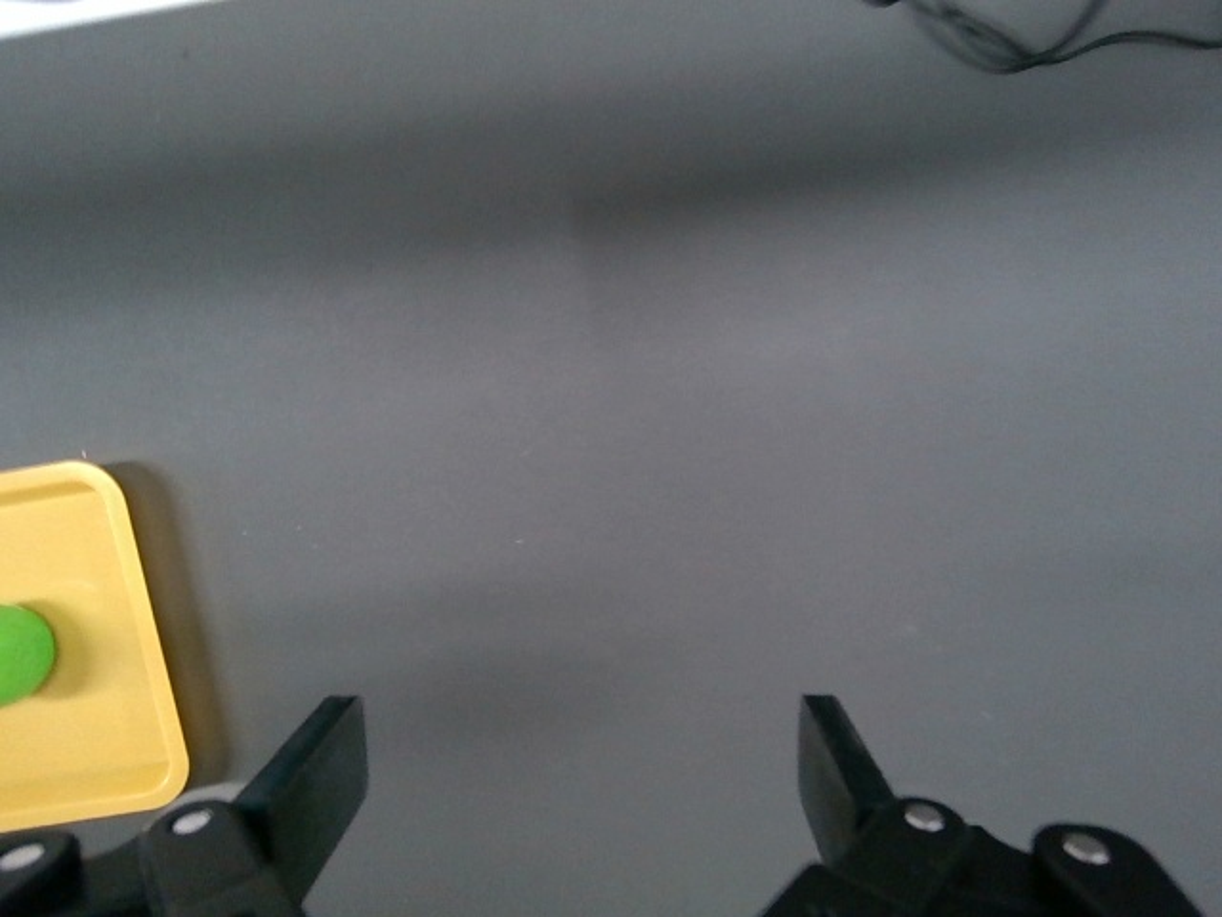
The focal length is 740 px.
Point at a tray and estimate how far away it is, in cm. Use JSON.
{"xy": [144, 661], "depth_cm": 56.9}
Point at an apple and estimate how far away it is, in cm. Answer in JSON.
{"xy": [25, 654], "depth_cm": 53.8}
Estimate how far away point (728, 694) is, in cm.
55.3
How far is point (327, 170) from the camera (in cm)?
52.2
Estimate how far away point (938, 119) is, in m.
0.500
